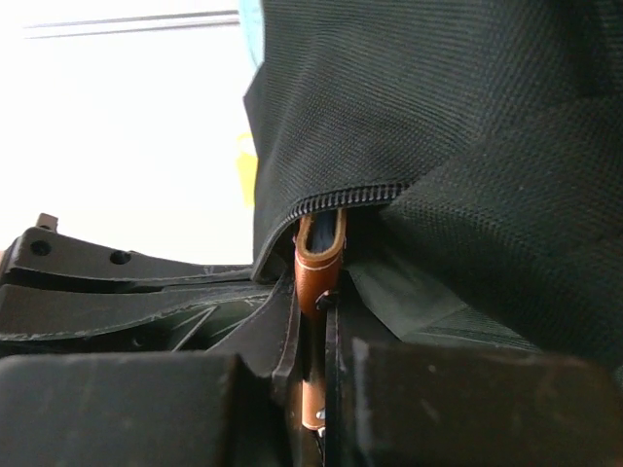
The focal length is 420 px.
Input: Between the student bag @ [529, 146] and the wallet @ [314, 261], which is further from where the shot was taken? Reply in plain English.
Output: The wallet is further away.
Input: Which one's nearer, the point at [125, 210] or the point at [103, 278]? Reply in plain English.
Output: Closer: the point at [103, 278]
Input: Give the depth of the point at [199, 200] relative to the camera. No need to be exact. Reply in plain English.
Output: About 82 cm.
